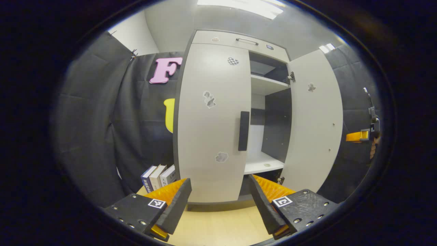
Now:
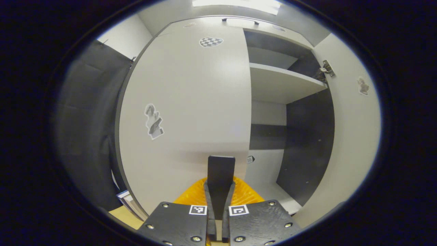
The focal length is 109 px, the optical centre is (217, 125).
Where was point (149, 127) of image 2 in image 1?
[206, 102]
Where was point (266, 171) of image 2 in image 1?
[253, 139]
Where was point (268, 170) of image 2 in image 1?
[255, 139]
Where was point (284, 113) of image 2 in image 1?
[264, 101]
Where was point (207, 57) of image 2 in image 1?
[232, 71]
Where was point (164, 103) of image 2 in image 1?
[215, 91]
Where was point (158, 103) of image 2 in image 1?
[211, 91]
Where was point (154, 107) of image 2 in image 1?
[209, 93]
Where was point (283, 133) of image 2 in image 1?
[263, 114]
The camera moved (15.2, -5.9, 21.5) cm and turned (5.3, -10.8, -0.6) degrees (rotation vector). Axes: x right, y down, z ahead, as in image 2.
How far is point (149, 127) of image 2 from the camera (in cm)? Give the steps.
Same point in image 1: (206, 102)
Lens distortion: too large to triangulate
Depth by eye ≈ 16.2 cm
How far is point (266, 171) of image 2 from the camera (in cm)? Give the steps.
Same point in image 1: (253, 139)
Lens distortion: too large to triangulate
Depth by eye ≈ 42.5 cm
